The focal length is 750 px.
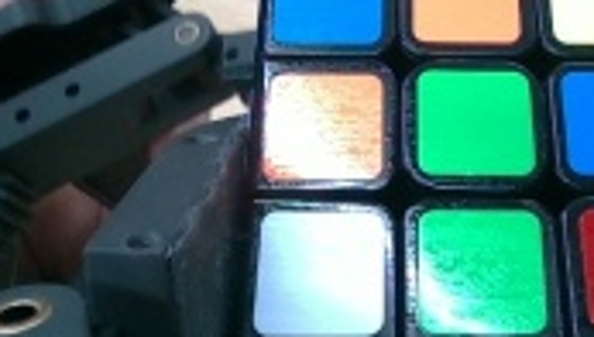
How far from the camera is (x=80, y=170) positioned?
15.4cm

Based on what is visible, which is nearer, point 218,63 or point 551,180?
point 551,180

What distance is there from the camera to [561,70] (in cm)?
9.4

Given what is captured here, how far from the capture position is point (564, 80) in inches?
3.70

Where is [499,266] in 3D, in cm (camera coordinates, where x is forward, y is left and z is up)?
(8.6, -2.4, -1.1)

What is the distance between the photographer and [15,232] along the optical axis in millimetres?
149

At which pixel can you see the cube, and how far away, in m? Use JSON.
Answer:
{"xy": [468, 139], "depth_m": 0.092}

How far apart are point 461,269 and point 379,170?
16 mm

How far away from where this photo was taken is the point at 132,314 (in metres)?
0.070

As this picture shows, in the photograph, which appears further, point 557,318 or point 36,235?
point 36,235

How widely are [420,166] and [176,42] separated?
2.62 inches

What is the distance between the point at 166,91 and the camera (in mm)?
145

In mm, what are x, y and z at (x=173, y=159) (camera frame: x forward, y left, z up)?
(87, 13, 1)

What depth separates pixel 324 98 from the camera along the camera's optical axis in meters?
0.096

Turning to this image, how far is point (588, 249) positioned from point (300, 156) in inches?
1.44

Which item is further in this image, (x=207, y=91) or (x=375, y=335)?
(x=207, y=91)

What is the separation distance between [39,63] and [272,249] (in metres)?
0.085

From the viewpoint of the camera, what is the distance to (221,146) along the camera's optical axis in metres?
0.090
